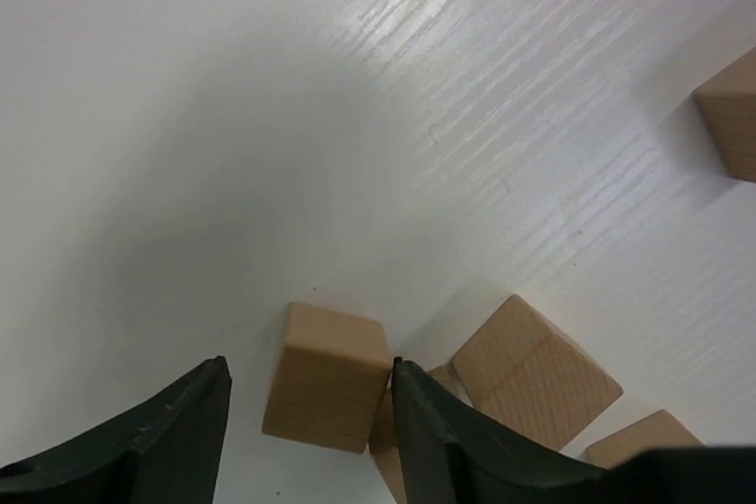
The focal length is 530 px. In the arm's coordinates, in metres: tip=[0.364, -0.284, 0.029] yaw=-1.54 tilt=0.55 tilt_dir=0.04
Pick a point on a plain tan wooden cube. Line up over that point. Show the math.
Plain tan wooden cube: pixel (333, 370)
Going straight down, the gripper lands at: (307, 372)
Gap right in the picture ~ 0.007 m
Gap up in the picture ~ 0.007 m
Picture right, in the arm's axes = (cos(yaw), sin(yaw)) = (cos(-1.54), sin(-1.54)) = (0.031, -1.000)
Picture up, in the arm's axes = (-sin(yaw), cos(yaw)) = (1.000, 0.031)
Move = gap right * picture right + gap up * picture up = 0.007 * (0.031, -1.000) + 0.007 * (1.000, 0.031) = (0.007, -0.007) m
Goal = tip + move = (0.364, -0.284) + (0.007, -0.007) = (0.371, -0.291) m
Length of the move = sqrt(0.007**2 + (-0.007)**2) = 0.010 m
Already lined up (within 0.02 m)? 0.010 < 0.02, so yes
